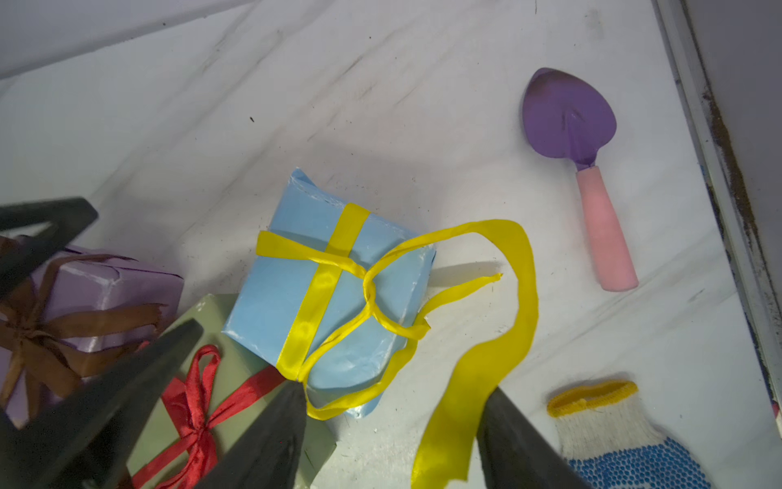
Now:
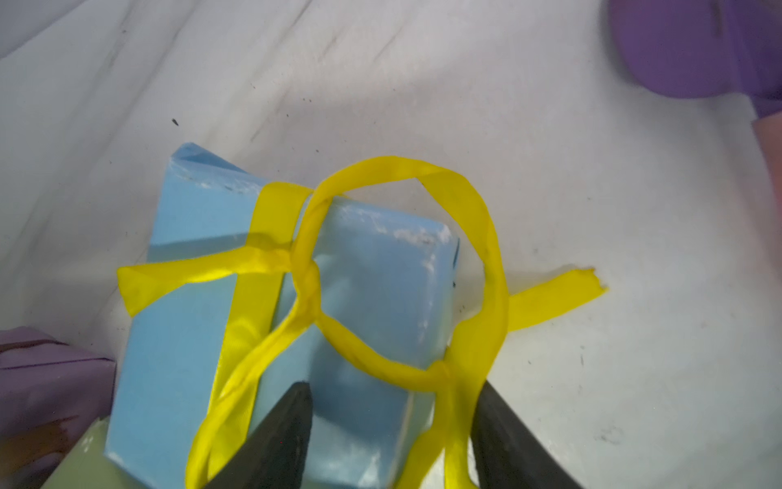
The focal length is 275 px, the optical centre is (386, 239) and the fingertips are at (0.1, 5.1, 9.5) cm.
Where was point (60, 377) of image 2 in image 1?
[157, 278]
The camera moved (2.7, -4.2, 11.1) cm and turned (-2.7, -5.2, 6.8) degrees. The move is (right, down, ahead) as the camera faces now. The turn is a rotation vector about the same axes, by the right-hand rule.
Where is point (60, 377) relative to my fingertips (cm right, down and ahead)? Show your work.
Same point in image 1: (157, 278)
Lens distortion: small
Without the rotation = (157, 278) rotated by (2.7, 5.2, -6.8) degrees = (203, 286)
Parallax in x = 203 - 60 = 143 px
Pixels from centre = 203 - 386 = -183 px
Depth = (focal length * move right - pixels from centre * move ahead) / parallax = (275 * 2.7 - (-183) * 11.1) / 143 = (742.5 - (-2031.3)) / 143 = 2773.8 / 143 = 19.4 cm
Right of the camera ~ -23.1 cm
Down from the camera ~ 9.2 cm
From the fingertips = (right, down, depth) - fingertips = (-23.1, 9.2, 19.4) - (0.1, 5.1, 9.5) = (-23.2, 4.1, 9.9) cm
Between the fingers? no
